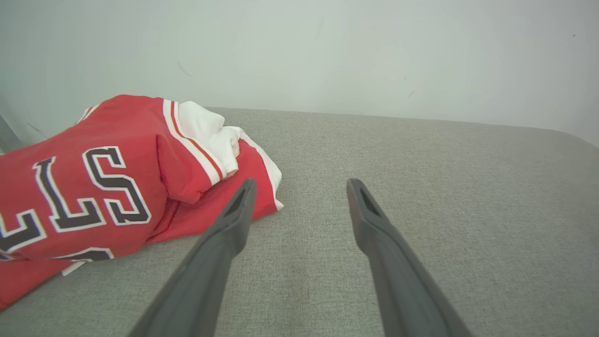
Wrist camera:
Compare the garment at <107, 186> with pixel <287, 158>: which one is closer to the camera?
The garment at <107, 186> is in front.
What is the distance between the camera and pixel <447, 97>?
The depth is 0.600 m.
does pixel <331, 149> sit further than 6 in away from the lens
Yes.
